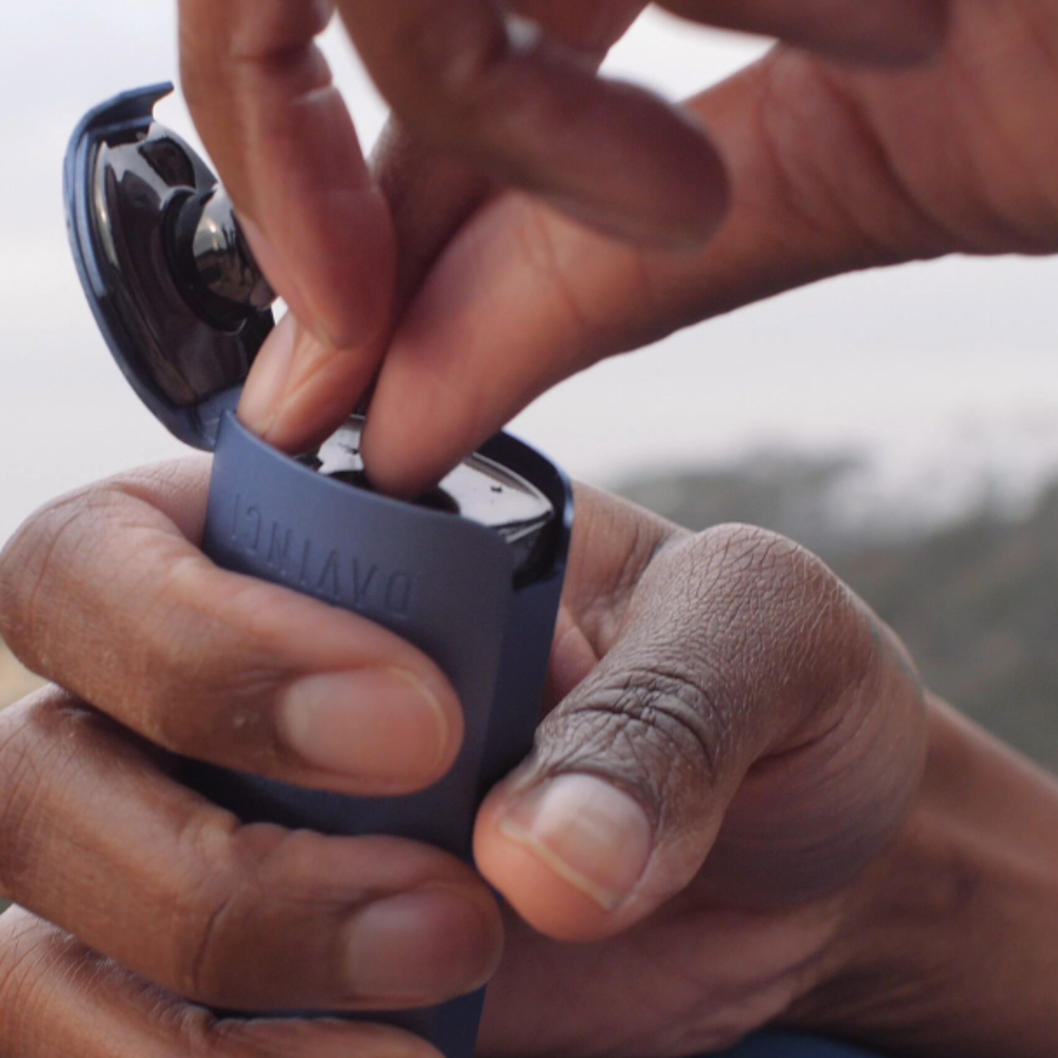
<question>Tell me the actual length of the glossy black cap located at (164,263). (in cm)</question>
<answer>3.7 cm</answer>
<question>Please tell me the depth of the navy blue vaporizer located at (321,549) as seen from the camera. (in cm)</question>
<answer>20.6 cm</answer>
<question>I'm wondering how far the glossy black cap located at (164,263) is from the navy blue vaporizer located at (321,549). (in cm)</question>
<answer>4.0 cm</answer>
